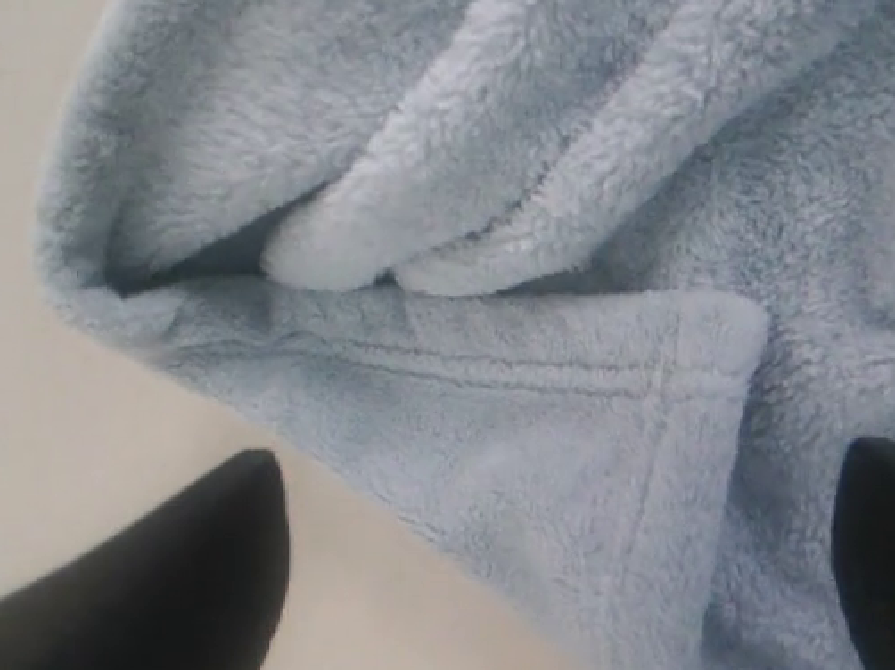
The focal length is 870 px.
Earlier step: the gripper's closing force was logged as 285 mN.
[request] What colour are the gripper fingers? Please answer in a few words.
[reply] Black or very dark.
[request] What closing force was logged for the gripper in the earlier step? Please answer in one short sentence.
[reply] The logged closing force was 285 mN.
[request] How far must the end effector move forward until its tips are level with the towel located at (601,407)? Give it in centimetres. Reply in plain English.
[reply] I'd say 8.2 cm.
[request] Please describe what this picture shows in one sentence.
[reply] A soft, fuzzy piece of fabric with one corner folded over rests on a pale surface, with two dark gripper fingers visible at the lower edges of the view.
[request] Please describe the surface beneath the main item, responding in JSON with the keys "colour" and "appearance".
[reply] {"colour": "beige", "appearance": "plain and smooth"}
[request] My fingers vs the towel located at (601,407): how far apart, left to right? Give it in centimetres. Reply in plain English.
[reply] It comes to 0.8 cm to the right.
